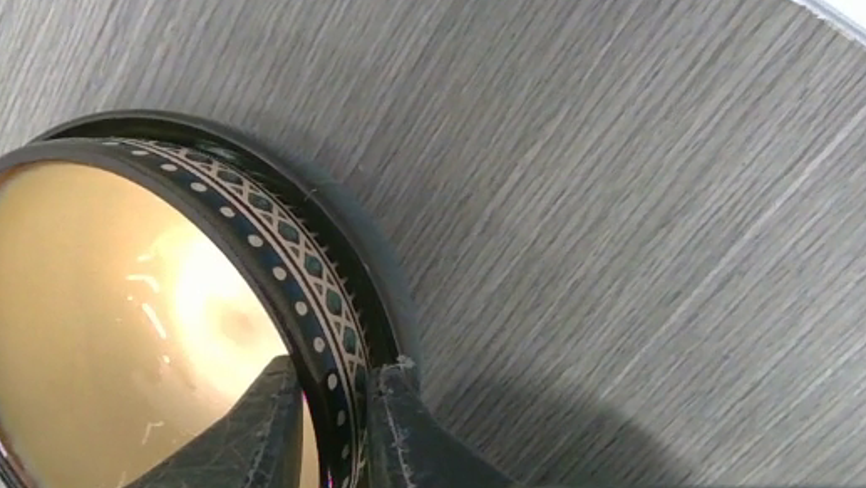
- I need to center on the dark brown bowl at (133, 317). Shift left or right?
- Left, no doubt.
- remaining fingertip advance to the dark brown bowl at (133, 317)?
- About 0.035 metres along the axis.
